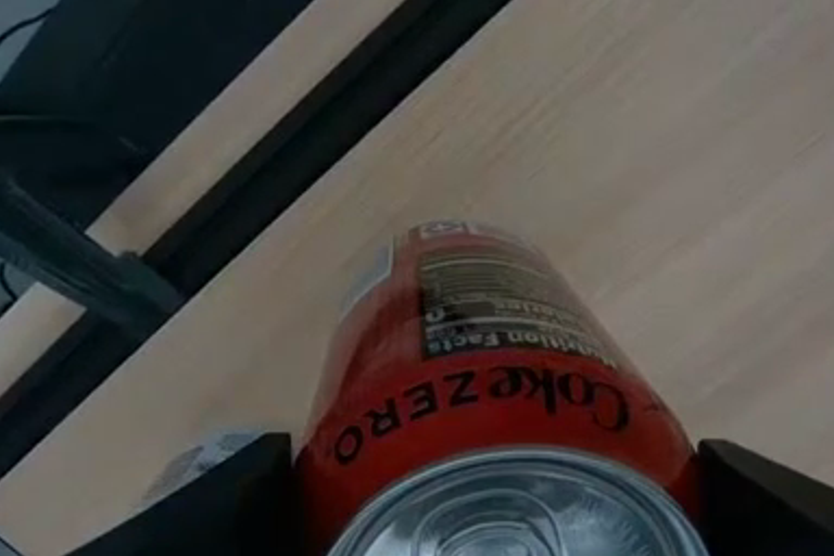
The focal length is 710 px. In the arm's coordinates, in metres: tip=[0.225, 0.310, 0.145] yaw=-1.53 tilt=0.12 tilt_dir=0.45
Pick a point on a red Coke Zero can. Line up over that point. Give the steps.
Red Coke Zero can: at (496, 524)
Going straight down, the gripper lands at: (512, 477)
Offset right in the picture ≈ -0.003 m
Offset up in the picture ≈ 0.005 m (measured parallel to the ground, though from here the point appears below the landing spot)
Picture right, in the arm's axes = (cos(yaw), sin(yaw)) = (cos(-1.53), sin(-1.53)) = (0.041, -0.999)
Picture up, in the arm's axes = (-sin(yaw), cos(yaw)) = (0.999, 0.041)
Move = offset right × picture right + offset up × picture up = -0.003 × (0.041, -0.999) + 0.005 × (0.999, 0.041) = (0.005, 0.003) m
Target = tip + move = (0.225, 0.310) + (0.005, 0.003) = (0.230, 0.313) m
Distance to move = √(0.005² + 0.003²) = 0.006 m
Lined up before the move (within 0.02 m)? 0.006 < 0.02, so yes
